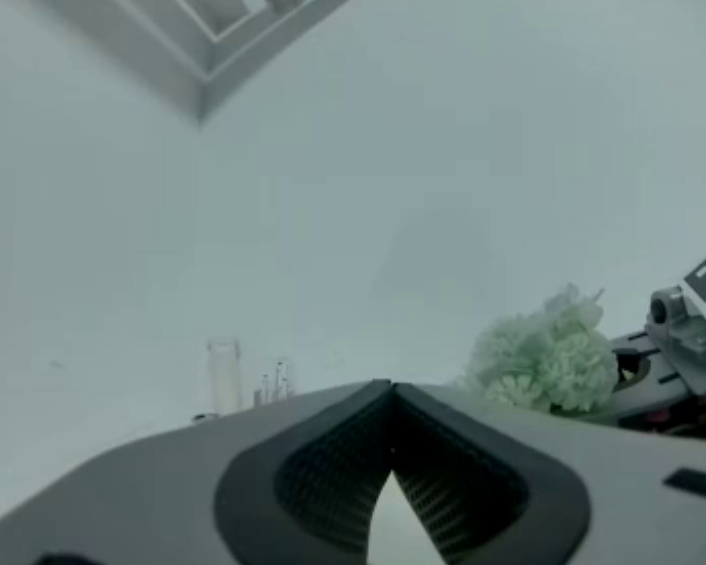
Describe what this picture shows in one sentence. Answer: A dark gripper with its two fingers meeting at the tip is in front of a pale surface, with a clear upright container on the left and a ruffled pale green bunch beside some grey equipment on the right.
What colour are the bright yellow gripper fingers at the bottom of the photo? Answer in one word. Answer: Black
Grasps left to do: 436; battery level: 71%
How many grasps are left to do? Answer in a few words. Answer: 436 grasps
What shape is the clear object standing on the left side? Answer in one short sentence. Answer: It is a tall, narrow cylinder.
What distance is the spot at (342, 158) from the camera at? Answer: Roughly 0.730 metres from the viewpoint.
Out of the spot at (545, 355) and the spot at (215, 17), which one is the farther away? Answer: That would be the spot at (215, 17).
